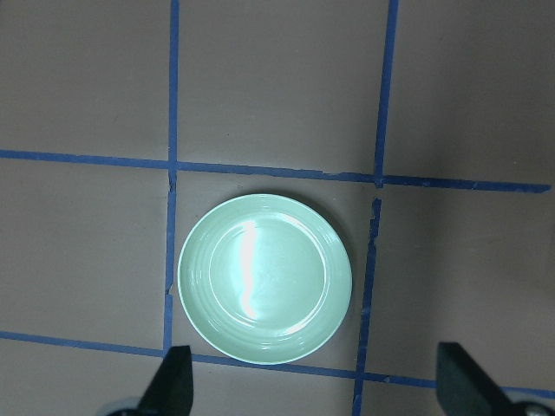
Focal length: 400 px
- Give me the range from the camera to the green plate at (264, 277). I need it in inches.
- Looks like 19.1in.
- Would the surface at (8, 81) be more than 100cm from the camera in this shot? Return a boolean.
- false
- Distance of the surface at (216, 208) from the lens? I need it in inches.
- Looks like 18.4in.
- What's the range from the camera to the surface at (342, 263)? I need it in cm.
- The camera is 46.9cm from the surface at (342, 263).
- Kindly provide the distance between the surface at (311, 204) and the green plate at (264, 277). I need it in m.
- approx 0.105m
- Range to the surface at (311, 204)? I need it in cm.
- That's 47.2cm.
